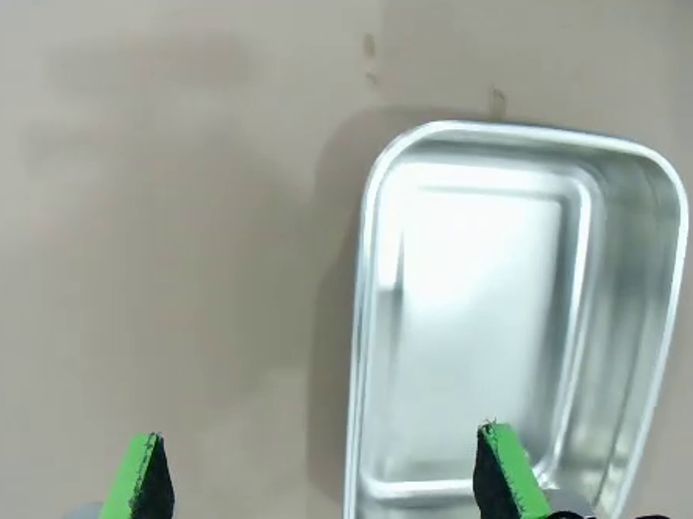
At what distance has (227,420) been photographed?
0.247m

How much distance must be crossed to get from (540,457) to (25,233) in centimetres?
27.0

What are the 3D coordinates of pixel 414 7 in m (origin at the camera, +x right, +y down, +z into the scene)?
(0.028, -0.104, 0.216)

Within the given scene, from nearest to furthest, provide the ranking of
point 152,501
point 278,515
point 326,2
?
point 152,501, point 326,2, point 278,515

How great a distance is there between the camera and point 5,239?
0.218m

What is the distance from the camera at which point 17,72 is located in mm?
203

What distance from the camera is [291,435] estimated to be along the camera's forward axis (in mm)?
252

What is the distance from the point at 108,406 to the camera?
0.240 m

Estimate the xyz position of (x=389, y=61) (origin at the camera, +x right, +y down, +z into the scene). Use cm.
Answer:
(1.7, -8.1, 22.0)

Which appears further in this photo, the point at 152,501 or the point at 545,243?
the point at 545,243

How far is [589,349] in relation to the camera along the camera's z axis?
25.8 cm

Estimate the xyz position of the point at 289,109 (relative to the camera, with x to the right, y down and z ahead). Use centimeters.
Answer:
(-2.3, -6.0, 22.0)

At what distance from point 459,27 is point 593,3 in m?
0.068

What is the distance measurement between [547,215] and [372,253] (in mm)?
81

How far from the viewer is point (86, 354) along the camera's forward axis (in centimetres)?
23.3

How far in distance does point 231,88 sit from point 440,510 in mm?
219

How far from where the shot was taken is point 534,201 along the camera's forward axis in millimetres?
238

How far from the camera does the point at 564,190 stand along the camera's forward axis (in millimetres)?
239

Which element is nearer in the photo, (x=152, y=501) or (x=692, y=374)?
(x=152, y=501)

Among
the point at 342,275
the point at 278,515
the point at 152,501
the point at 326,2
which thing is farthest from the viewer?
the point at 278,515

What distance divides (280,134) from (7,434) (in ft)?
0.647

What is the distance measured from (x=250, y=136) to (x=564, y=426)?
0.206 meters

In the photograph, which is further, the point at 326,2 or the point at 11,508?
the point at 11,508
